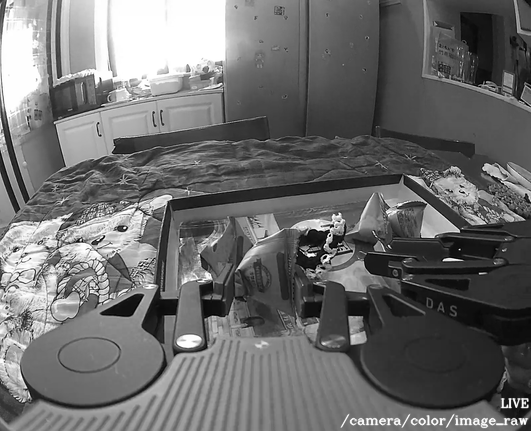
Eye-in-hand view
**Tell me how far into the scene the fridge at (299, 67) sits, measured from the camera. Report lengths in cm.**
117.2 cm

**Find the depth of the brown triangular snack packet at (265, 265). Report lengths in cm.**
14.2 cm

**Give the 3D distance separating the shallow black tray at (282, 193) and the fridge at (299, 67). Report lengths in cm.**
118.5 cm

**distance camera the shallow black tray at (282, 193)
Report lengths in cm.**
28.2 cm

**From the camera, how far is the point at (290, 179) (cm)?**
37.7 cm

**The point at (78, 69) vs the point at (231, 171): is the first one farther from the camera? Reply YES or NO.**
YES

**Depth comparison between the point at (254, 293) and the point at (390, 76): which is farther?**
the point at (390, 76)

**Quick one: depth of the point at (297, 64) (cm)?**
116.6 cm

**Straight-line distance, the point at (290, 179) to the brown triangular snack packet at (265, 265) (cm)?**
25.1 cm

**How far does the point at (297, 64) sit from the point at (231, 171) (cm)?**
108.4 cm

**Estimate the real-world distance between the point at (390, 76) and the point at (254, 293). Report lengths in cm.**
157.1 cm

